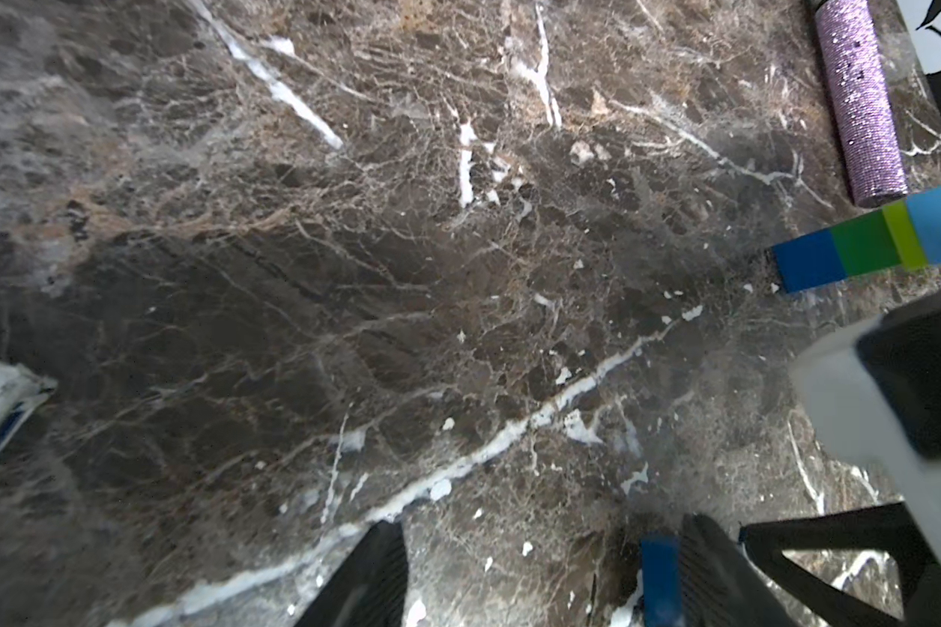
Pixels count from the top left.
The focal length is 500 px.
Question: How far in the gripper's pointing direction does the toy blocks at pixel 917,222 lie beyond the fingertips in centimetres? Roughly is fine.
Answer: 15

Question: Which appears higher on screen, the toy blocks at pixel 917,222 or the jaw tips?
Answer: the toy blocks at pixel 917,222

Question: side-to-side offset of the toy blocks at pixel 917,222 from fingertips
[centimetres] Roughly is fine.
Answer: right: 18

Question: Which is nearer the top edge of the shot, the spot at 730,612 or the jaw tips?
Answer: the jaw tips

